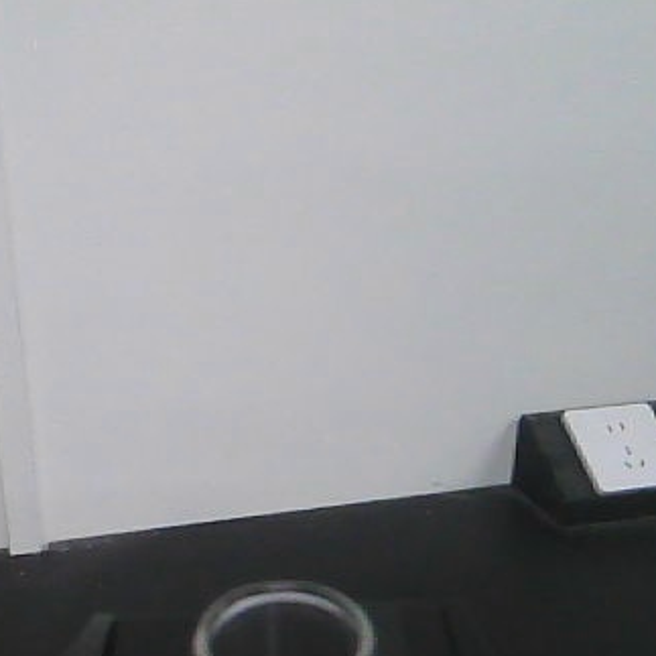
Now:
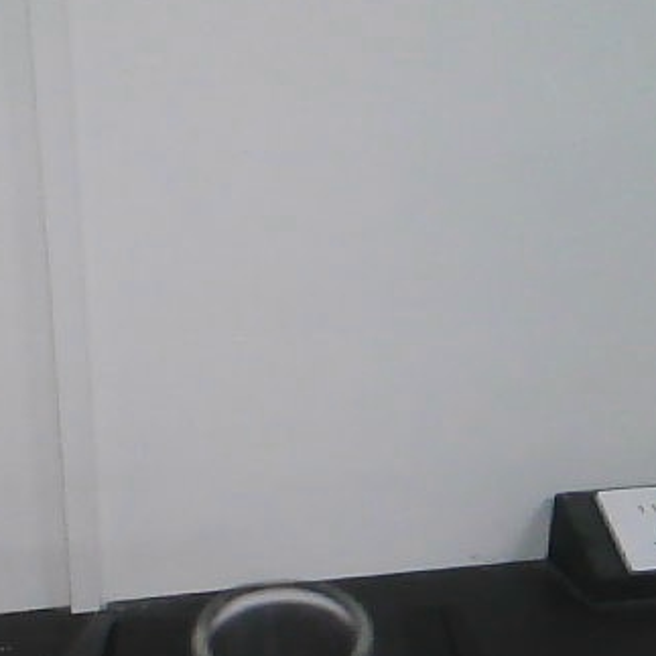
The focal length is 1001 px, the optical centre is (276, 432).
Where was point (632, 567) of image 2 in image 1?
[601, 488]
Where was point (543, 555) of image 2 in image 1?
[508, 479]
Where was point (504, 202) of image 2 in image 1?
[465, 99]
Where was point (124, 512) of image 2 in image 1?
[63, 446]
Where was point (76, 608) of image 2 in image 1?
[14, 550]
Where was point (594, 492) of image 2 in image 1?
[560, 412]
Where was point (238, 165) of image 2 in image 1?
[174, 58]
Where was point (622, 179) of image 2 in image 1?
[589, 74]
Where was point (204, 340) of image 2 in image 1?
[143, 255]
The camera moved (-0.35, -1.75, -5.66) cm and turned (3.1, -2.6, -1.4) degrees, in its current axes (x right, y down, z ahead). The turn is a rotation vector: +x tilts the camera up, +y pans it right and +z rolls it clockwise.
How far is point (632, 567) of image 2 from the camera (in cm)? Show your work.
Match in image 1: (601, 488)
Lens distortion: small
Corrected for the turn = (601, 488) rotated by (-3.1, 2.6, 1.4) degrees = (652, 553)
Shift in x = 652 − 632 = 20 px
Pixels from centre = 652 − 276 = 376 px
Depth = (focal length × move right − pixels from centre × move ahead) ÷ shift = (1001 × (-0.35) − 376 × (-5.66)) ÷ 20 = (-350.35 − (-2128.16)) ÷ 20 = 1777.81 ÷ 20 = 88.9 cm
